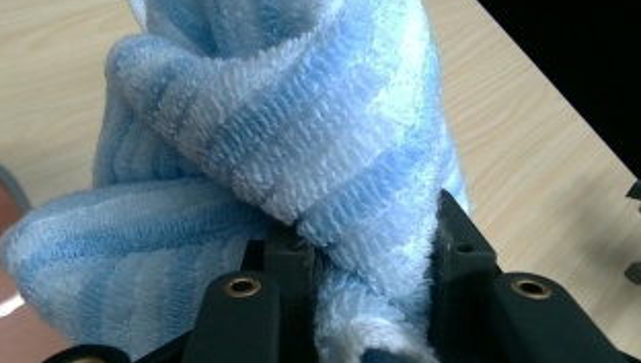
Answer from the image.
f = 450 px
Query: If I'm looking through this camera, how far away is point <35, 89>?
Result: About 0.312 metres from the camera.
Query: I'd like the distance from the camera to the towel located at <296, 128>.
Result: Roughly 0.078 metres from the viewpoint.
Query: distance camera point <227, 228>
Result: The depth is 0.102 metres.
Query: So how far is the towel located at <296, 128> from point <337, 199>?
Result: It's about 0.015 metres.
Query: Work out how far point <555, 251> is from the camera's viewpoint.
Result: Roughly 0.410 metres.
